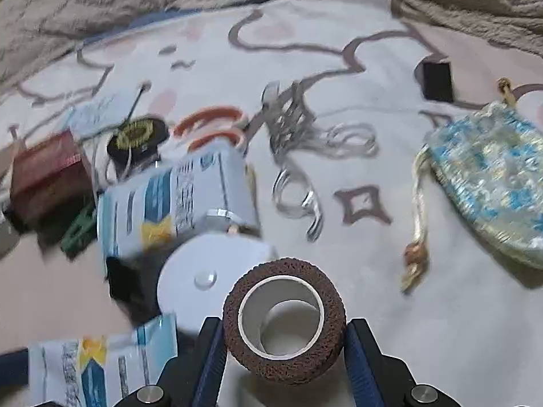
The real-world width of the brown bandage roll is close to 4 cm.
